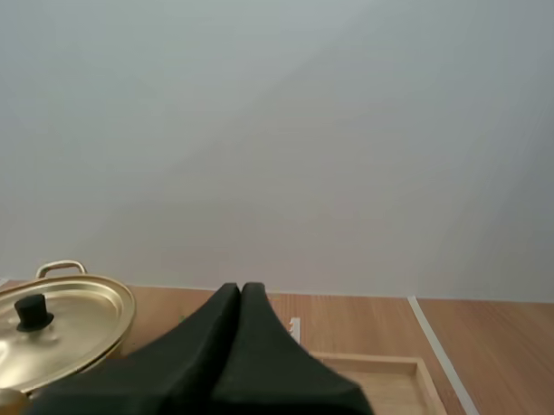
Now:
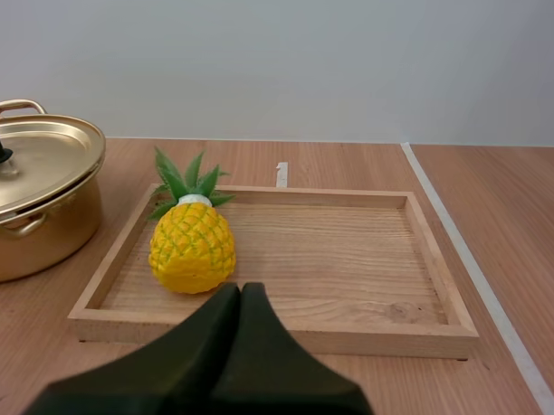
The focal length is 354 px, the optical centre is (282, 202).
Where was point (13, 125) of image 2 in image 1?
[56, 285]
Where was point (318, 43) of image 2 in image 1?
[327, 212]
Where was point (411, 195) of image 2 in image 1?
[421, 362]
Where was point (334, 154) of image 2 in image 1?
[344, 309]
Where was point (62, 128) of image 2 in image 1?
[99, 289]
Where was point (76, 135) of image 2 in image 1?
[110, 296]
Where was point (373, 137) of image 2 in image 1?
[381, 292]
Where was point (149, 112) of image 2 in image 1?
[174, 265]
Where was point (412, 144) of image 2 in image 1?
[418, 298]
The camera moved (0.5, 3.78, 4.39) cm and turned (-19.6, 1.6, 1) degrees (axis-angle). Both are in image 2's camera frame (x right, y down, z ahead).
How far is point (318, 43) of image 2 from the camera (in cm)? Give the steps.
In image 1: (327, 212)
Lens distortion: small
Without the rotation = (327, 212) rotated by (19.6, -1.6, -1) degrees = (318, 87)
Shift in y = 87 - 43 = 44 px
Pixels from centre = 87 - 202 = -115 px
Depth = (focal length · move down - pixels from centre · move ahead) / shift = (354 · 3.78 - (-115) · 4.39) / 44 = (1338.12 - (-504.85)) / 44 = 1842.97 / 44 = 41.9 cm
